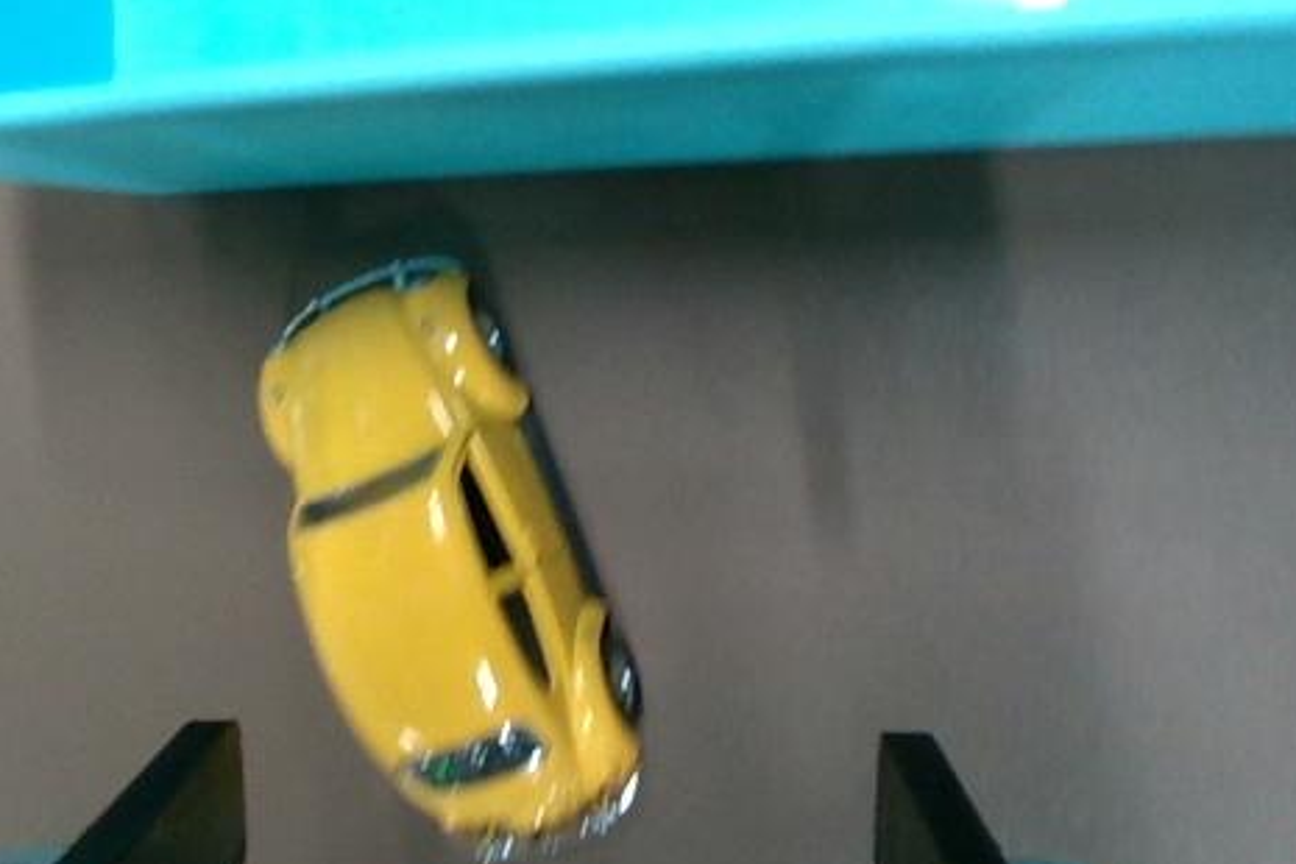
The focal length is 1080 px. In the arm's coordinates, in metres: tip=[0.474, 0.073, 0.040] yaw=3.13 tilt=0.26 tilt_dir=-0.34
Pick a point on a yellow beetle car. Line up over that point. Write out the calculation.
Yellow beetle car: at (483, 675)
Spot straight below the gripper: (616, 725)
Offset right in the picture ≈ -0.020 m
Offset up in the picture ≈ 0.012 m
Picture right, in the arm's axes = (cos(yaw), sin(yaw)) = (cos(3.13), sin(3.13)) = (-1.000, 0.012)
Picture up, in the arm's axes = (-sin(yaw), cos(yaw)) = (-0.012, -1.000)
Move = offset right × picture right + offset up × picture up = -0.020 × (-1.000, 0.012) + 0.012 × (-0.012, -1.000) = (0.020, -0.012) m
New position = tip + move = (0.474, 0.073) + (0.020, -0.012) = (0.494, 0.061) m
Length of the move = √(0.020² + (-0.012)²) = 0.023 m
Already lined up (within 0.02 m)? 0.023 ≥ 0.02, so no
